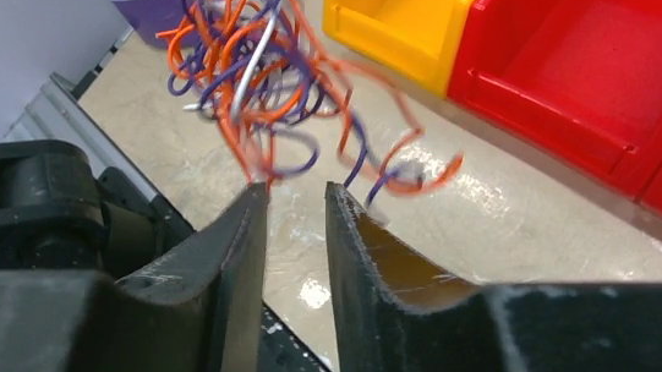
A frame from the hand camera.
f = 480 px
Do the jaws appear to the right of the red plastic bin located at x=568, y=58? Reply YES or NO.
NO
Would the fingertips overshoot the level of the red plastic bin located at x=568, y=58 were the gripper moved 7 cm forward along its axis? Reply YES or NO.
NO
